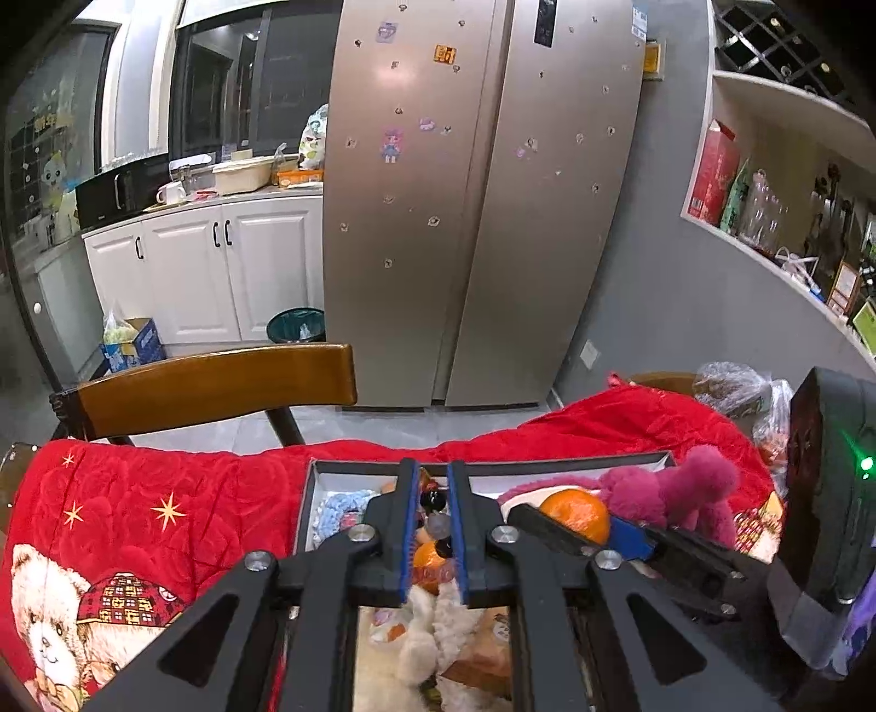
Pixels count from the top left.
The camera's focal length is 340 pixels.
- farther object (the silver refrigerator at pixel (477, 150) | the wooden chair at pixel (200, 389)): silver refrigerator
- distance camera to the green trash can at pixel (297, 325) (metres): 1.332
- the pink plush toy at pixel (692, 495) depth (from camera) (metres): 0.139
